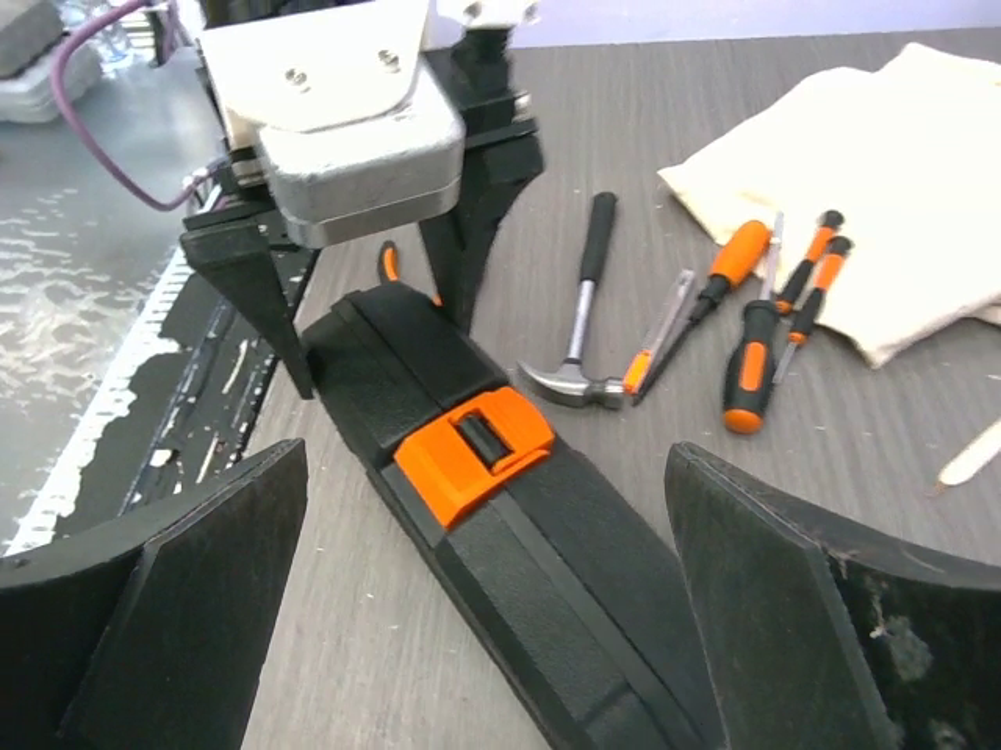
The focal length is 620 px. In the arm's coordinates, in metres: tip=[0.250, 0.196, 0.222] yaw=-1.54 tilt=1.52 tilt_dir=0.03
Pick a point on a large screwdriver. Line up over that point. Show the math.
Large screwdriver: at (735, 261)
Going straight down, the gripper lands at: (495, 564)
Gap right in the image ≈ 0.172 m
Gap up in the image ≈ 0.264 m
Image right, in the arm's axes = (cos(yaw), sin(yaw)) = (cos(-1.54), sin(-1.54)) = (0.031, -1.000)
Image up, in the arm's axes = (-sin(yaw), cos(yaw)) = (1.000, 0.031)
Move = gap right × image right + gap up × image up = 0.172 × (0.031, -1.000) + 0.264 × (1.000, 0.031) = (0.269, -0.164) m
New position = tip + move = (0.250, 0.196) + (0.269, -0.164) = (0.519, 0.032) m
Distance to move = √(0.269² + (-0.164)²) = 0.315 m
Already lined up (within 0.02 m)? 0.315 ≥ 0.02, so no
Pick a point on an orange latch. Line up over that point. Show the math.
Orange latch: at (440, 461)
Going straight down, the gripper lands at: (495, 564)
Gap right in the image ≈ -0.020 m
Gap up in the image ≈ 0.038 m
Image right, in the arm's axes = (cos(yaw), sin(yaw)) = (cos(-1.54), sin(-1.54)) = (0.031, -1.000)
Image up, in the arm's axes = (-sin(yaw), cos(yaw)) = (1.000, 0.031)
Move = gap right × image right + gap up × image up = -0.020 × (0.031, -1.000) + 0.038 × (1.000, 0.031) = (0.037, 0.021) m
New position = tip + move = (0.250, 0.196) + (0.037, 0.021) = (0.287, 0.217) m
Distance to move = √(0.037² + 0.021²) = 0.043 m
Already lined up (within 0.02 m)? 0.043 ≥ 0.02, so no
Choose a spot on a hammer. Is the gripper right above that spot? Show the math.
Hammer: at (565, 386)
Going straight down, the gripper lands at: (495, 564)
Gap right in the image ≈ 0.042 m
Gap up in the image ≈ 0.167 m
Image right, in the arm's axes = (cos(yaw), sin(yaw)) = (cos(-1.54), sin(-1.54)) = (0.031, -1.000)
Image up, in the arm's axes = (-sin(yaw), cos(yaw)) = (1.000, 0.031)
Move = gap right × image right + gap up × image up = 0.042 × (0.031, -1.000) + 0.167 × (1.000, 0.031) = (0.168, -0.037) m
New position = tip + move = (0.250, 0.196) + (0.168, -0.037) = (0.418, 0.159) m
Distance to move = √(0.168² + (-0.037)²) = 0.172 m
Lined up (within 0.02 m)? 0.172 ≥ 0.02, so no
